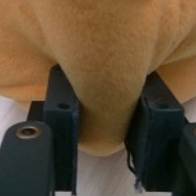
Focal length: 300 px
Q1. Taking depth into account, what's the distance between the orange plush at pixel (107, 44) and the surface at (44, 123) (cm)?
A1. 2.5

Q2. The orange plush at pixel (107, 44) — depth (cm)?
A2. 7.4

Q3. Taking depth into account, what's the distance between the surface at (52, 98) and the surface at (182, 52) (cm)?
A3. 4.4

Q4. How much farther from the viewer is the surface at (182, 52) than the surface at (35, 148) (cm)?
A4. 3.1

